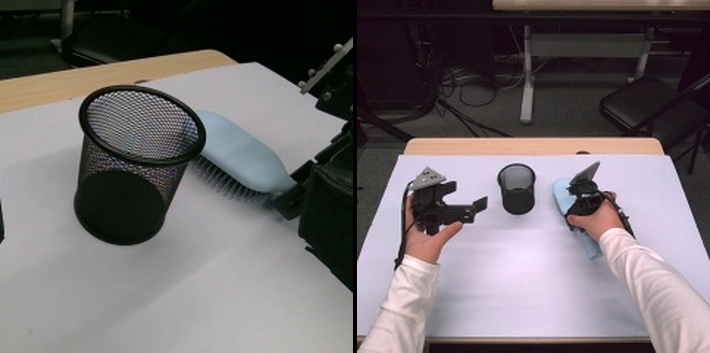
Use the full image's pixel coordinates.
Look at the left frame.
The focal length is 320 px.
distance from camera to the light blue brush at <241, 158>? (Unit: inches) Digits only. 12.7
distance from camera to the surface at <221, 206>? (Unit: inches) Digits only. 12.9
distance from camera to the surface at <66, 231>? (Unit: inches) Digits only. 9.9
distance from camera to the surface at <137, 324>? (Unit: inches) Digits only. 8.6
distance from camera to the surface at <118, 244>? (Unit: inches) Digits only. 10.2
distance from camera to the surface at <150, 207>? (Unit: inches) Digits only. 9.3
